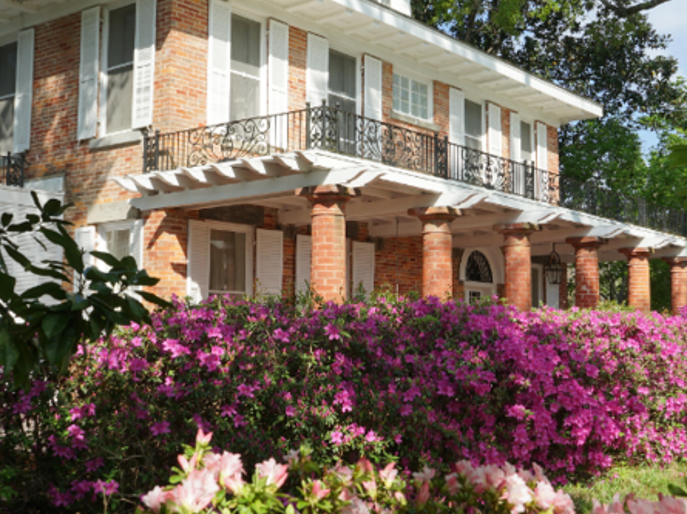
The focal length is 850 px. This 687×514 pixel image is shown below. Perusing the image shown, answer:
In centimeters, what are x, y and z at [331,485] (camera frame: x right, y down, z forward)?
(-4, 76, 286)

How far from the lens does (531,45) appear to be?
33.0 meters

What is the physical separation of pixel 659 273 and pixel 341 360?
1045 inches

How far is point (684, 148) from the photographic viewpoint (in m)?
3.69

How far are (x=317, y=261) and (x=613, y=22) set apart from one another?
59.8 feet

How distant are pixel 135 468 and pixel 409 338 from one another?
94.0 inches

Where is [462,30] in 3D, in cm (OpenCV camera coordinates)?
(433, -829, 3094)

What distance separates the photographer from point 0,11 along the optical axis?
15511 millimetres

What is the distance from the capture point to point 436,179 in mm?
14470

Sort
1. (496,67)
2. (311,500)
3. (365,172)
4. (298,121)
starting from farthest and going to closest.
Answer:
(496,67)
(298,121)
(365,172)
(311,500)

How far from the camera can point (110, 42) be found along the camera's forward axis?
14.6m

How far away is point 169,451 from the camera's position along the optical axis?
5.18 metres

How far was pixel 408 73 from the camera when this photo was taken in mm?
18274

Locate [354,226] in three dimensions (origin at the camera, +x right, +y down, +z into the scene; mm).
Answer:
(226, -663, 18123)

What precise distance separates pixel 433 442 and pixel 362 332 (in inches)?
36.7

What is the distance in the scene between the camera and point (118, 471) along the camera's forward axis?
16.3 ft

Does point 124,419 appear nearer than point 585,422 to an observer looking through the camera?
Yes

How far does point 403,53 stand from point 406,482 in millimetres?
15497

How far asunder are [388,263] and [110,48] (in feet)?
25.3

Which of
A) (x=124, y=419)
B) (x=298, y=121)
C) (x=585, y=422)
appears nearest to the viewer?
(x=124, y=419)

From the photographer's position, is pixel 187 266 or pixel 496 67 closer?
pixel 187 266

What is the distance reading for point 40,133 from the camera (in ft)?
50.4

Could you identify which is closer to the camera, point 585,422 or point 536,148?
point 585,422
